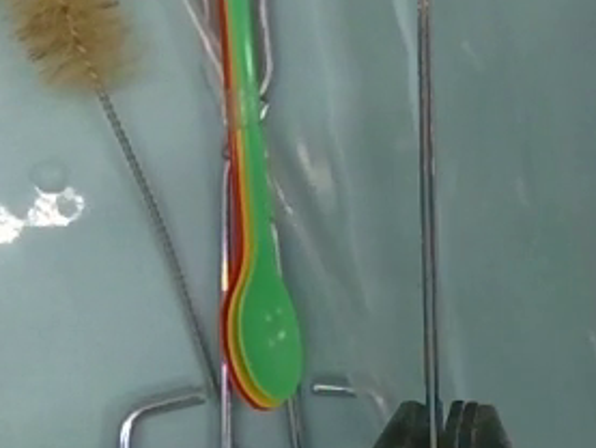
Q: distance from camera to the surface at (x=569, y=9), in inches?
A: 6.1 in
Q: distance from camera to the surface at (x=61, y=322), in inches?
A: 10.2 in
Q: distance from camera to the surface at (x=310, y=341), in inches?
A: 10.5 in
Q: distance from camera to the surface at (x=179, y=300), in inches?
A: 10.3 in
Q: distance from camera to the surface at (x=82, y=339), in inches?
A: 10.2 in
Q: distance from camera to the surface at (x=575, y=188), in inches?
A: 6.3 in
